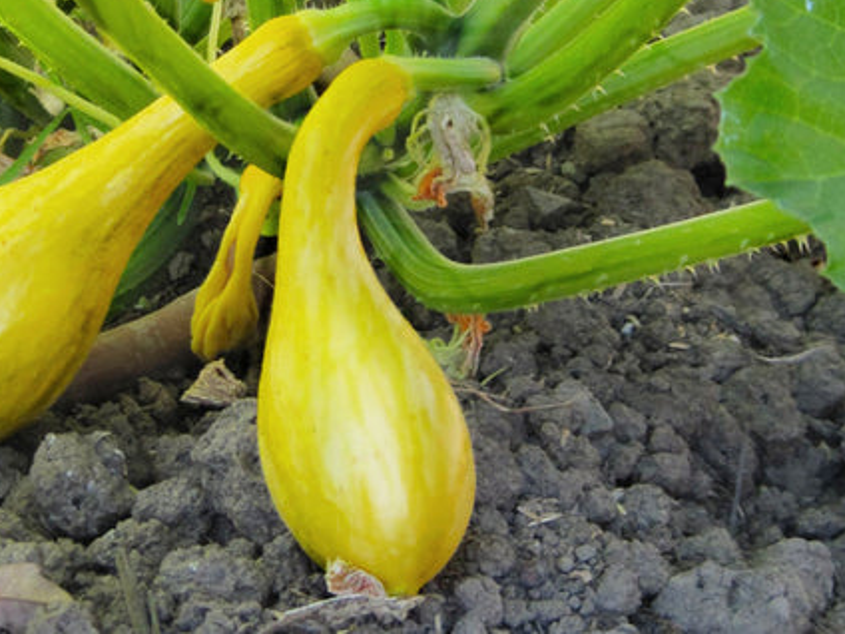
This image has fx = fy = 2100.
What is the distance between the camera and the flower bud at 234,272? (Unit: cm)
82.8
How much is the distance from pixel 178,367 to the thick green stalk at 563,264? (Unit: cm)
18.3
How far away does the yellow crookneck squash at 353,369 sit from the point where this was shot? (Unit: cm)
69.7
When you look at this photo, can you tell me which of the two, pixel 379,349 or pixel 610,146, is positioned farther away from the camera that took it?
pixel 610,146
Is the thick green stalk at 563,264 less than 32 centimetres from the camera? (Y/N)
N
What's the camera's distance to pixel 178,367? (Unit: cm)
86.3
